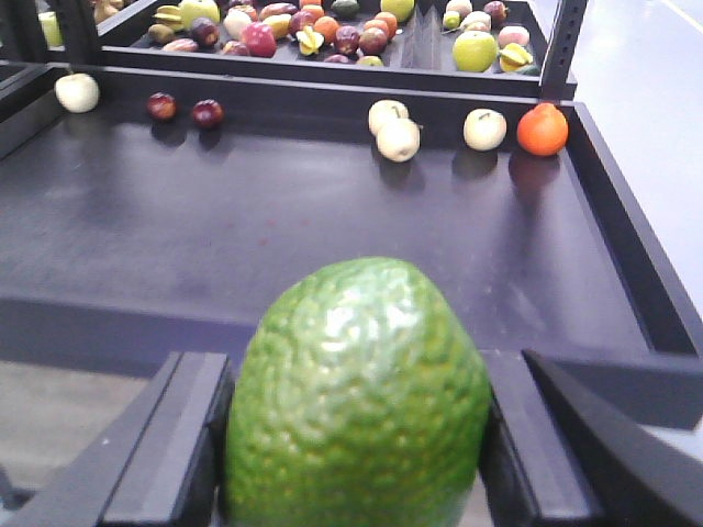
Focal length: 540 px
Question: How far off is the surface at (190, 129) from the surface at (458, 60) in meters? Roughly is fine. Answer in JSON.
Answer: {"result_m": 0.70}

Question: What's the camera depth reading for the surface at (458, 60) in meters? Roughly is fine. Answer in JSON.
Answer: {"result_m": 1.40}

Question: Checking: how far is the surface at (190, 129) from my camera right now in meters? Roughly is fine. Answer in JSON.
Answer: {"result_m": 1.15}

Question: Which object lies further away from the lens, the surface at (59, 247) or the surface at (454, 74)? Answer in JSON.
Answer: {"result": "surface at (454, 74)"}

